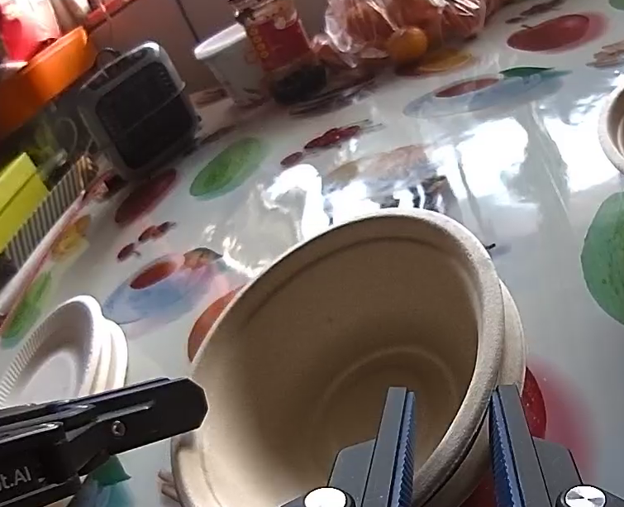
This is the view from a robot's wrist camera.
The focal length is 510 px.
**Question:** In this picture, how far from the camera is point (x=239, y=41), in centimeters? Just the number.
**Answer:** 53.4

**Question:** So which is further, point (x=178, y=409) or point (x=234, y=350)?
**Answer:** point (x=234, y=350)

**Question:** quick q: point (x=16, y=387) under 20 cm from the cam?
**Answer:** No.

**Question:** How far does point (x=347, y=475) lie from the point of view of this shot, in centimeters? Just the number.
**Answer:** 8.8

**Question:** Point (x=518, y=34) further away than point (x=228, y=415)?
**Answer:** Yes.

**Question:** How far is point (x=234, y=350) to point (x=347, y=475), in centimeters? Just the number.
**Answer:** 12.0

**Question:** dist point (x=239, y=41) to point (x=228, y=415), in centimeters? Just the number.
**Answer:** 45.6

